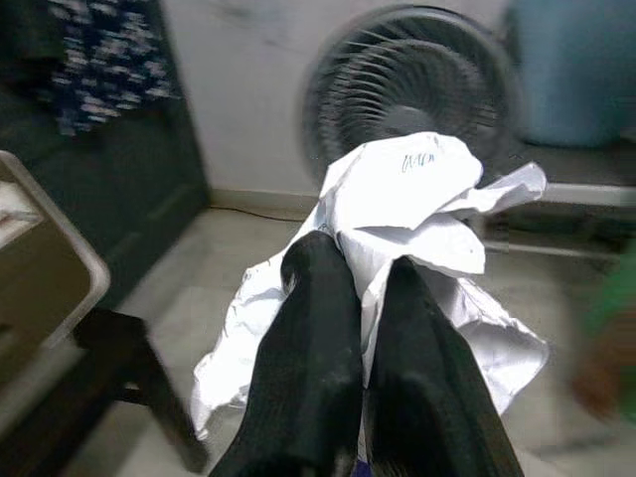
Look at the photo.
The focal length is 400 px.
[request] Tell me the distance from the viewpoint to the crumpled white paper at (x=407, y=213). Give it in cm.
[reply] 8.6 centimeters
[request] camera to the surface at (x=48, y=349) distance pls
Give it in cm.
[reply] 45.0 centimeters
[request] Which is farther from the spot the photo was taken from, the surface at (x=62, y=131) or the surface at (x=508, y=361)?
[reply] the surface at (x=62, y=131)
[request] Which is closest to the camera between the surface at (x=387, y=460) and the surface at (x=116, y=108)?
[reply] the surface at (x=387, y=460)
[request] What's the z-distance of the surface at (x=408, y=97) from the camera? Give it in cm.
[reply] 46.2 centimeters
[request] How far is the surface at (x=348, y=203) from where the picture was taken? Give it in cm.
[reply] 9.0 centimeters
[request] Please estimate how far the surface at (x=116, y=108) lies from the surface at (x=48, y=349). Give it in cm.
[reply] 81.3 centimeters
